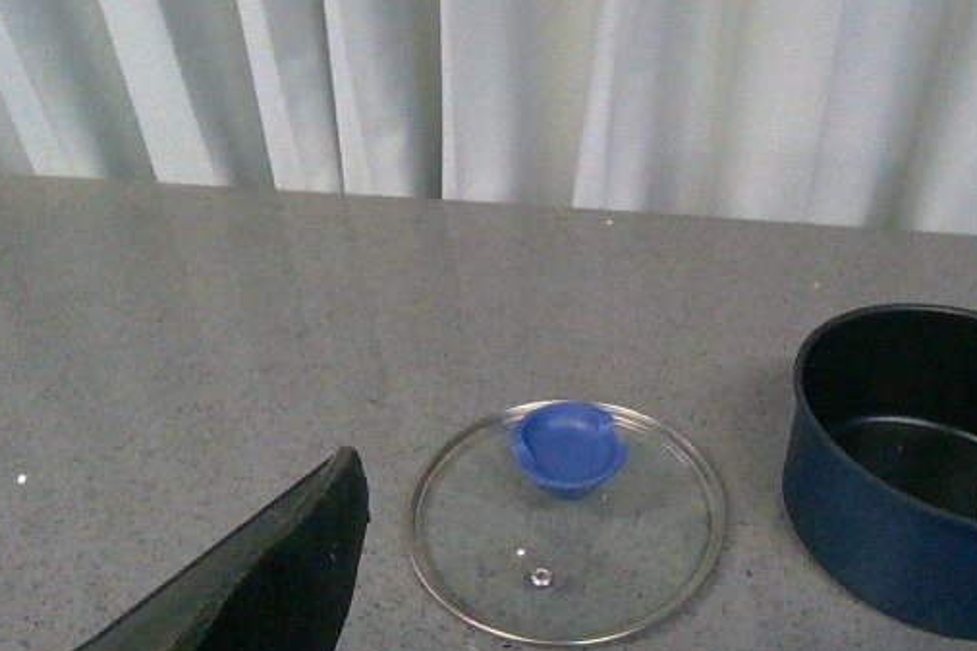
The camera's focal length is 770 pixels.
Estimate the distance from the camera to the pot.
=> 17.7 inches.
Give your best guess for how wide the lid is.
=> 6.6 inches.
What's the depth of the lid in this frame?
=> 16.2 inches.
